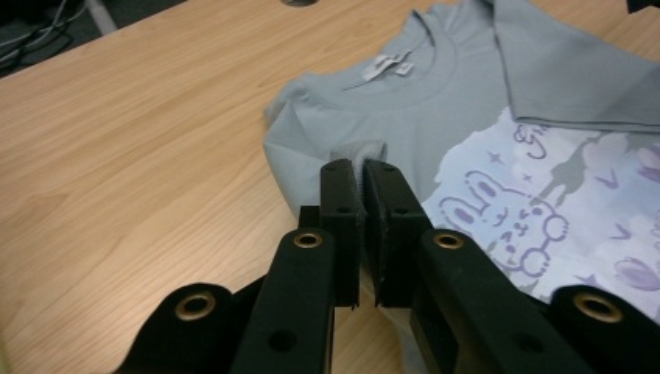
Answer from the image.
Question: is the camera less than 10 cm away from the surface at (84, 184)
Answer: No

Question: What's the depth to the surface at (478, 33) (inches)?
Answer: Roughly 12.9 in

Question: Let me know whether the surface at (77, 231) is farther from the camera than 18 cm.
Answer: Yes

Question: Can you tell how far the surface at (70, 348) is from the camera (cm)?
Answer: Roughly 19.1 cm

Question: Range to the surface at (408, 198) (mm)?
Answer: Roughly 90 mm

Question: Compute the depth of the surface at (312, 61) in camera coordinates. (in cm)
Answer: Roughly 32.1 cm

